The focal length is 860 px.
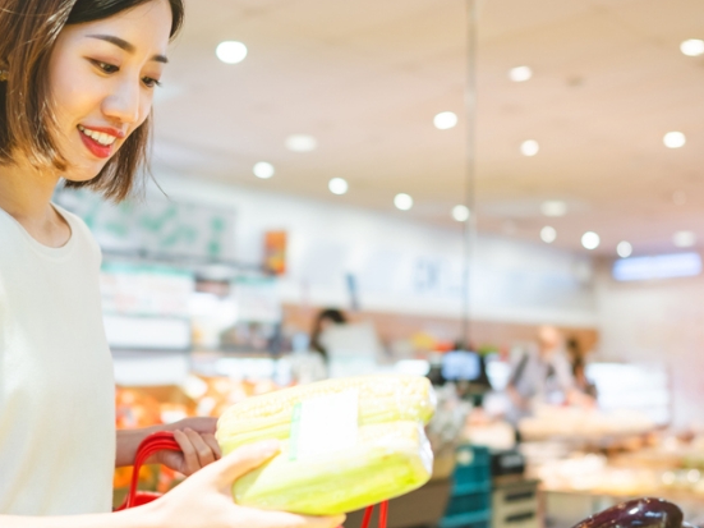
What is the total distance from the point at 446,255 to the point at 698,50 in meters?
6.40

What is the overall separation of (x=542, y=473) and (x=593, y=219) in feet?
19.1

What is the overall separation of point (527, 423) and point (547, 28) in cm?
389

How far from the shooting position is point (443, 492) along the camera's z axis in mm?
4087

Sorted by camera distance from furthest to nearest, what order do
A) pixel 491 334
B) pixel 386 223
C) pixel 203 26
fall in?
pixel 491 334 → pixel 386 223 → pixel 203 26

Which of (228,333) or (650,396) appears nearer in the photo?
(228,333)

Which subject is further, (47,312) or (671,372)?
(671,372)

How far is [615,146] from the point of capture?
7450 millimetres

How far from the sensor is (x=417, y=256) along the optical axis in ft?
35.9

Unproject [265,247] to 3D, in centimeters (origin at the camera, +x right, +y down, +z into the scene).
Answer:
(-92, -17, 892)

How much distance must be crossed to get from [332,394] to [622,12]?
4148 millimetres

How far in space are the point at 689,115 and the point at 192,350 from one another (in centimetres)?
423

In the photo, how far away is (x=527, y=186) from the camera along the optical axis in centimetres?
897

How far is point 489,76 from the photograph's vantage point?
18.1 ft

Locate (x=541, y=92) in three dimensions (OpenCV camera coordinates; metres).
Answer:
(1.24, -1.13, 5.91)

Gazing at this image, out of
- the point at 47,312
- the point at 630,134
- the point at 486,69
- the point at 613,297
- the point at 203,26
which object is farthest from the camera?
the point at 613,297

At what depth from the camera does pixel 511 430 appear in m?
6.26

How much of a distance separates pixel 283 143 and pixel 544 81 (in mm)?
2243

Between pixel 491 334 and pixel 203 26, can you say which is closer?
pixel 203 26

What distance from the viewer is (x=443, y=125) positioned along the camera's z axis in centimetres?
659

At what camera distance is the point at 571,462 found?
6298 mm

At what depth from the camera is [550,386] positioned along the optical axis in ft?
34.3

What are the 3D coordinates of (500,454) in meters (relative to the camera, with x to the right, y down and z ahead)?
(0.78, 1.01, 4.65)
